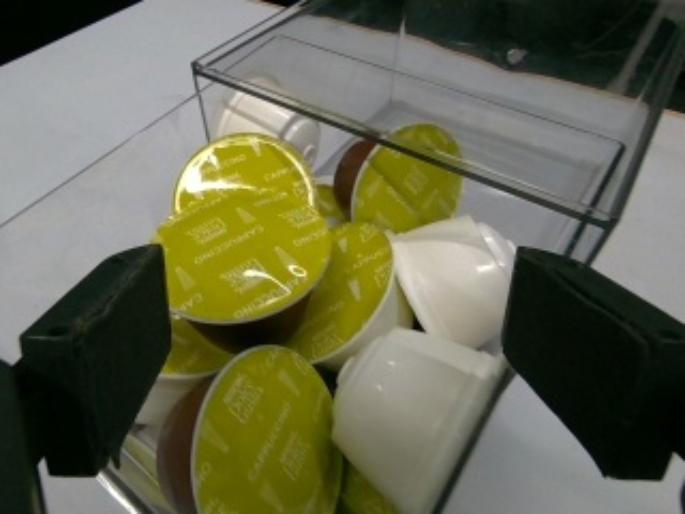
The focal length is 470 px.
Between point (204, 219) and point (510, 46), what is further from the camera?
point (510, 46)

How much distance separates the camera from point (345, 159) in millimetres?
185

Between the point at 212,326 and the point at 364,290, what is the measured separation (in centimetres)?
4.6

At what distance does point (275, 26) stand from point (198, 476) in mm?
183

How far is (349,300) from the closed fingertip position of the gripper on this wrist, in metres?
0.027

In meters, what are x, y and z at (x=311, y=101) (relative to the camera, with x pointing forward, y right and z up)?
(0.199, -0.014, 0.067)

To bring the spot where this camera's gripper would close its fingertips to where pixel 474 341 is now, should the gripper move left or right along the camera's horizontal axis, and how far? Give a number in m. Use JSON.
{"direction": "right", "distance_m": 0.041}

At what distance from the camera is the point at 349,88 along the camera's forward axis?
19.1cm

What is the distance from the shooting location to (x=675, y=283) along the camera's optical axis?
26.0 cm

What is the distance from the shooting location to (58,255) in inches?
5.93

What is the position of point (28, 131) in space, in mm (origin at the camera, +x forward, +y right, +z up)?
(328, -236, 95)

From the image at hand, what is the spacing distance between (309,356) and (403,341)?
29 millimetres

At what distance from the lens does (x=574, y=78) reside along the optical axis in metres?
0.290

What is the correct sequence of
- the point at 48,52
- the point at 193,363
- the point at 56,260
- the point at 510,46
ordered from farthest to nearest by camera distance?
the point at 48,52 > the point at 510,46 > the point at 56,260 > the point at 193,363

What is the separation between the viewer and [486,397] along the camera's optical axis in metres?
0.105

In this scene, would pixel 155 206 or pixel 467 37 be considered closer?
pixel 155 206

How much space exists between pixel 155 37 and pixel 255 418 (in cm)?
43.5

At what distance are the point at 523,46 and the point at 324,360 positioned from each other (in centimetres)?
25.0

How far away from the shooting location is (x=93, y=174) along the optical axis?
15.1 centimetres

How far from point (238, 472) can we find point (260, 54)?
163 mm

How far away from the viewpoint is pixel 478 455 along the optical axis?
196 millimetres

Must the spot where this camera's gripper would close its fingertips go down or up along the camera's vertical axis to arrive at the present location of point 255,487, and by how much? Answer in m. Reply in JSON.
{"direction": "down", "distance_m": 0.047}

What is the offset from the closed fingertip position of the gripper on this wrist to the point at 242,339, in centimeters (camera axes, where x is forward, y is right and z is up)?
(1.1, -2.5, -1.6)

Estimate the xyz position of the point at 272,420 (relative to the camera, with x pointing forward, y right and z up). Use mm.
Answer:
(115, -18, -41)

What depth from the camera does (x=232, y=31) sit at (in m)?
0.440

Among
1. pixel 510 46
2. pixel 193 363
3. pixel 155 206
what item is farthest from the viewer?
pixel 510 46

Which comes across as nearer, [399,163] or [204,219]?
[204,219]
